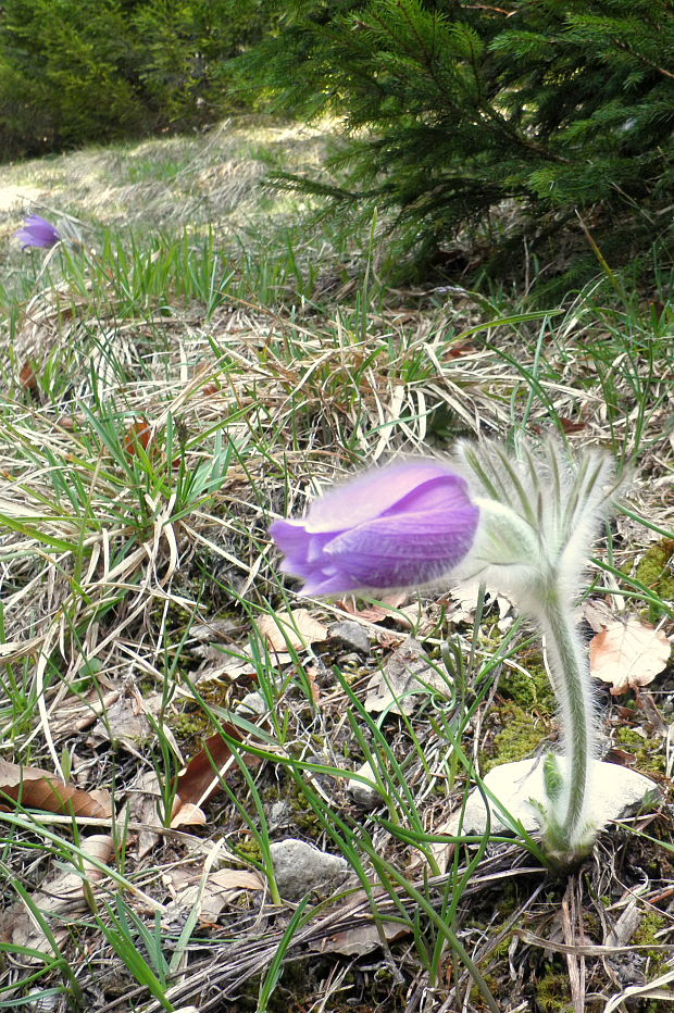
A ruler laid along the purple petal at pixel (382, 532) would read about 5 centimetres.
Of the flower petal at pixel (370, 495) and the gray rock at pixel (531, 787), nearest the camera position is the flower petal.
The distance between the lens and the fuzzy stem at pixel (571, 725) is 24 centimetres.
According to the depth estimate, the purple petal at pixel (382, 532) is 21 centimetres from the camera.
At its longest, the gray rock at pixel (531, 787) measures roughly 6 centimetres.
